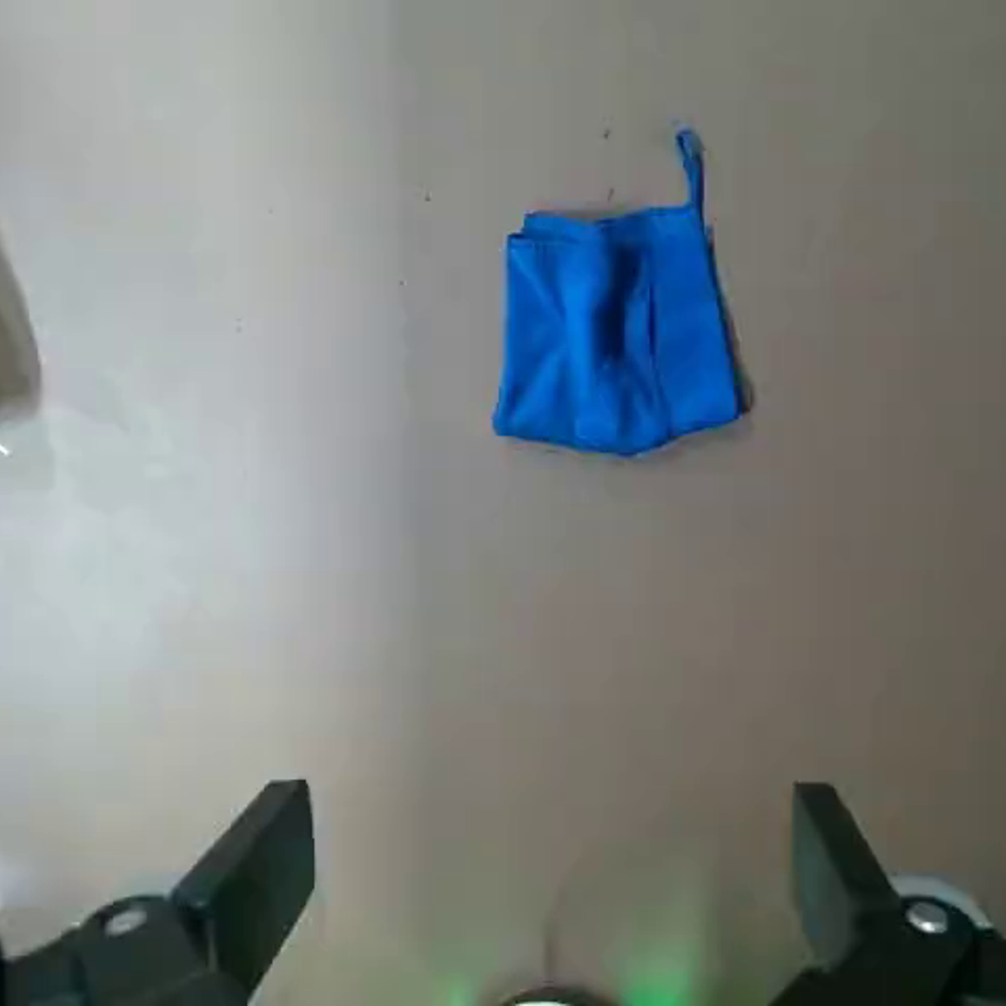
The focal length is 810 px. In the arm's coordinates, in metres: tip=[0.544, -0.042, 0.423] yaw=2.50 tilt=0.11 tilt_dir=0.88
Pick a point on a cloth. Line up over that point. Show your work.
Cloth: at (621, 361)
Where the gripper would land: (594, 451)
Error right in the image ≈ 0.019 m
Error up in the image ≈ 0.060 m
Image right, in the arm's axes = (cos(yaw), sin(yaw)) = (cos(2.50), sin(2.50)) = (-0.801, 0.598)
Image up, in the arm's axes = (-sin(yaw), cos(yaw)) = (-0.598, -0.801)
Move = error right × image right + error up × image up = 0.019 × (-0.801, 0.598) + 0.060 × (-0.598, -0.801) = (-0.051, -0.037) m
New position = tip + move = (0.544, -0.042) + (-0.051, -0.037) = (0.493, -0.079) m
Length of the move = √((-0.051)² + (-0.037)²) = 0.063 m
Lined up to begin with (within 0.02 m)? 0.063 ≥ 0.02, so no
